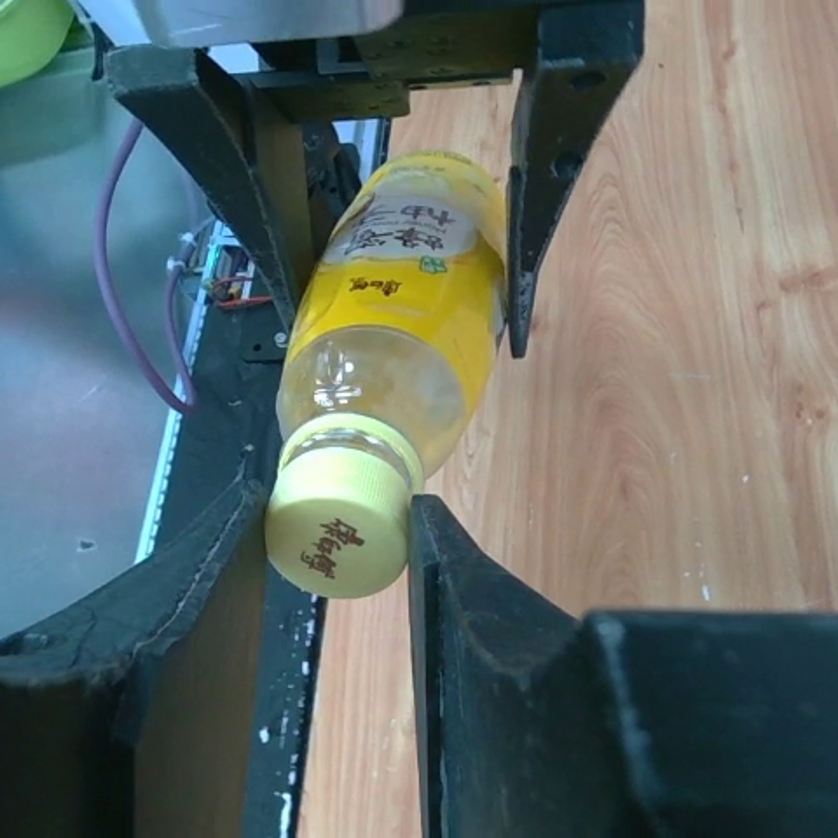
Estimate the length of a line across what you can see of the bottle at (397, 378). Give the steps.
True size ~ 5.1 cm
Edges: (291, 336), (474, 410)
Apparent size = sqrt((474 - 291)**2 + (410 - 336)**2) = 197 px
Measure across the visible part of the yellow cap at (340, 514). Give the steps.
True size ~ 3.6 cm
Edges: (325, 596), (358, 418)
Apparent size = sqrt((358 - 325)**2 + (596 - 418)**2) = 181 px
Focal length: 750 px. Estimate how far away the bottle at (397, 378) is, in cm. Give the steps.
Depth = focal length * true size / apparent size = 750 * 5.1 / 197 = 19.4 cm
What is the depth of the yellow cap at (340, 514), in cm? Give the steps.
Depth = focal length * true size / apparent size = 750 * 3.6 / 181 = 14.9 cm
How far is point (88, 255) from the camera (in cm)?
63.5
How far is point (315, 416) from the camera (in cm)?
17.0
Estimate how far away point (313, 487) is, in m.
0.137
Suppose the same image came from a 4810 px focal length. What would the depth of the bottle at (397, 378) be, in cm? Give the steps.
Depth = focal length * true size / apparent size = 4810 * 5.1 / 197 = 124.5 cm
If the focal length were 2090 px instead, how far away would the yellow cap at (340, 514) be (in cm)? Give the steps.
Depth = focal length * true size / apparent size = 2090 * 3.6 / 181 = 41.6 cm
